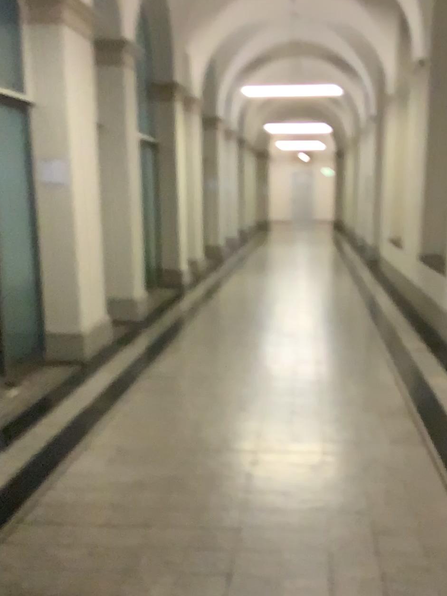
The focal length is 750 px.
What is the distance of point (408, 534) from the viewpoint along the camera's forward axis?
3.18 meters

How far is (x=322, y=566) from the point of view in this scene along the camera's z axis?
291 cm

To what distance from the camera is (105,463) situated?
4.06 meters

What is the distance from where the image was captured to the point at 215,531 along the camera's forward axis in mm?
3250

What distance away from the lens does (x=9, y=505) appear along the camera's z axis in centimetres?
355

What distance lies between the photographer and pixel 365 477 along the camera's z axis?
3.82 m

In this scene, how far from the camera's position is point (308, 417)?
476 centimetres

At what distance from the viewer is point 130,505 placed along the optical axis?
139 inches

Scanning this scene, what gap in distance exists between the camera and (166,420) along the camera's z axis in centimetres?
473
